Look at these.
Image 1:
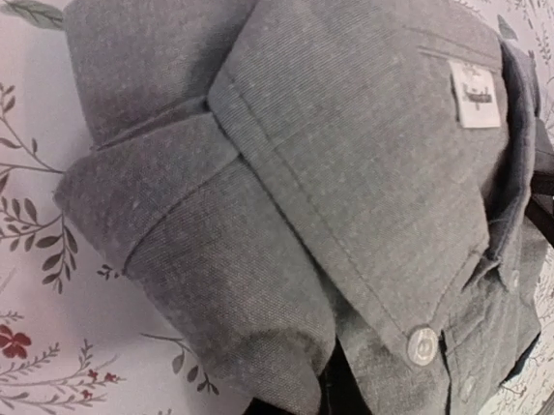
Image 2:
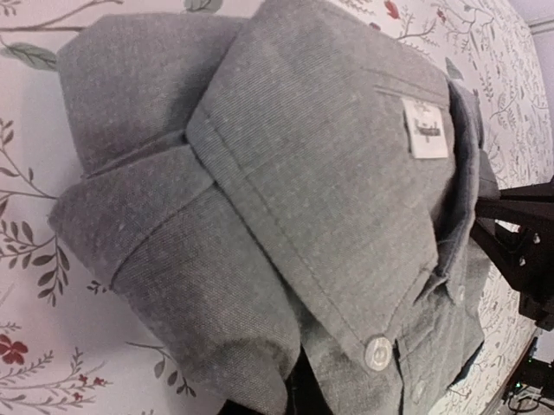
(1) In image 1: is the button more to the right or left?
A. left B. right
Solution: B
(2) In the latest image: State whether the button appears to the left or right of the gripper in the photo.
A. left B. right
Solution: B
